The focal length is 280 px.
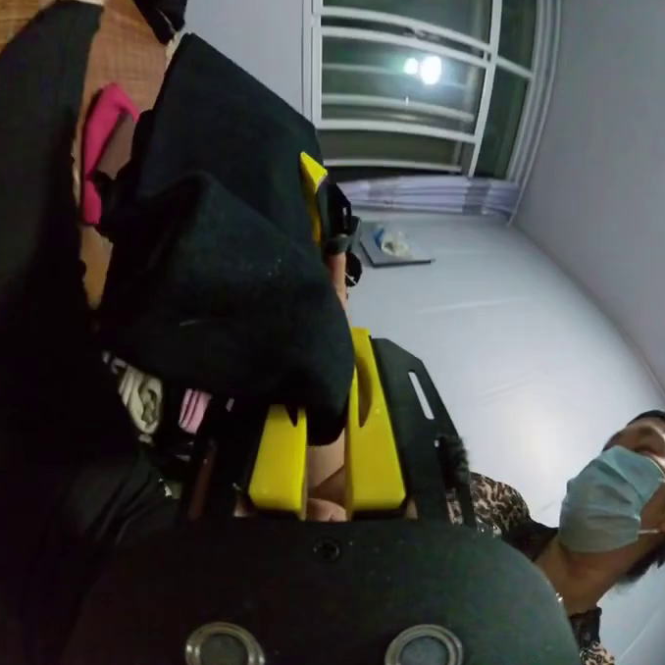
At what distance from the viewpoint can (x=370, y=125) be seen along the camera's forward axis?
1921mm

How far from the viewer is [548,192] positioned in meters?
2.08

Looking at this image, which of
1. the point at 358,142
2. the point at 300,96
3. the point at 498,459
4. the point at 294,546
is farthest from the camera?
the point at 358,142

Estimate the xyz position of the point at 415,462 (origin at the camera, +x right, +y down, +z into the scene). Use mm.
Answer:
(23, 36, 70)

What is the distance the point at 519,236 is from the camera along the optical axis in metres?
2.50

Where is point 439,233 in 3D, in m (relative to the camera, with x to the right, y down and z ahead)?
(1.001, -0.914, 2.373)

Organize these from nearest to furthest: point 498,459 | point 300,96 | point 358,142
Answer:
point 498,459, point 300,96, point 358,142

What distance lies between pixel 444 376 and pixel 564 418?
80.2 cm

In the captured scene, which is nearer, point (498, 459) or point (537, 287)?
point (498, 459)

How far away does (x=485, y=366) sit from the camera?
147.6cm

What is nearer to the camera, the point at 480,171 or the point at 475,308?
the point at 475,308

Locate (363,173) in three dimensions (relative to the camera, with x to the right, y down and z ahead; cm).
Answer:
(28.6, -144.3, 226.5)

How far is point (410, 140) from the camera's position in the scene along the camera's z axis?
2123 mm

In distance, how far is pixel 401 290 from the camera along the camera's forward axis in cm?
185.5

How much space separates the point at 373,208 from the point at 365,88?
3.445ft

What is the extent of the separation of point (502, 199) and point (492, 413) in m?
2.41

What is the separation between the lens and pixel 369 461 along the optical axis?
7.1 centimetres

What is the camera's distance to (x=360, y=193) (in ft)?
7.08

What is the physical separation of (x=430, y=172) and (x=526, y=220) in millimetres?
1232

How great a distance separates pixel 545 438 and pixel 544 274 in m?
1.67

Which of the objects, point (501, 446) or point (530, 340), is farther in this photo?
point (530, 340)

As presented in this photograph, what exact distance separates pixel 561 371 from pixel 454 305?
866 millimetres

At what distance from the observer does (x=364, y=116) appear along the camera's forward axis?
187.5 centimetres
